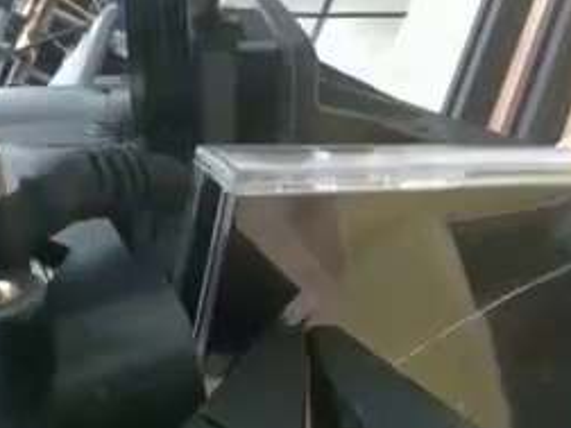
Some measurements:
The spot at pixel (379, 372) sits 9cm from the camera.
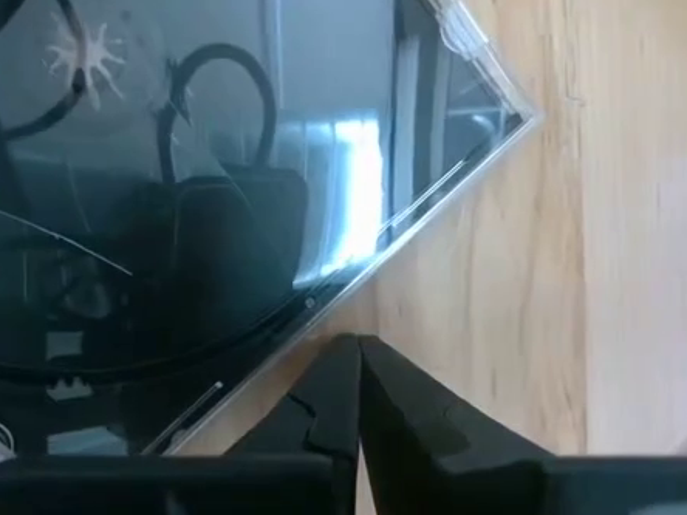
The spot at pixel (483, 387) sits 12cm from the camera.
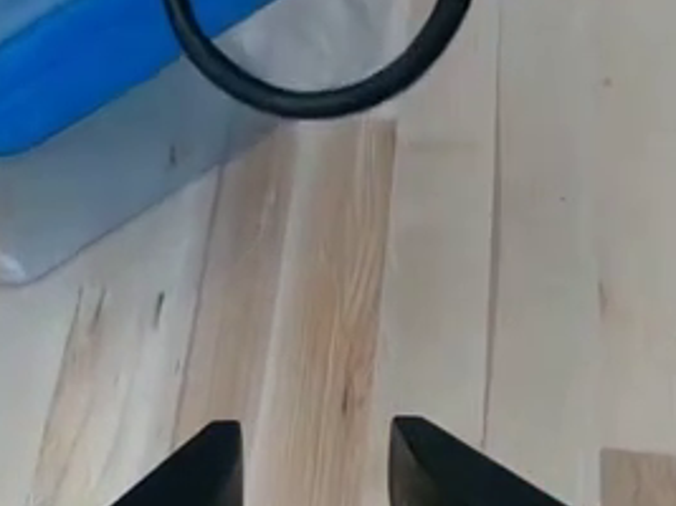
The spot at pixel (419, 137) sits 39cm from the camera.
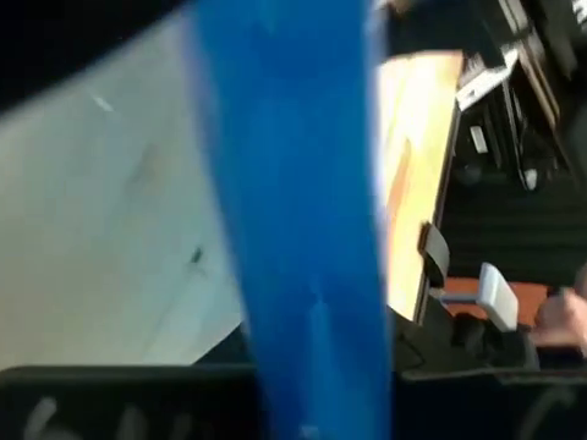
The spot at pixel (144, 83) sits 10cm from the camera.
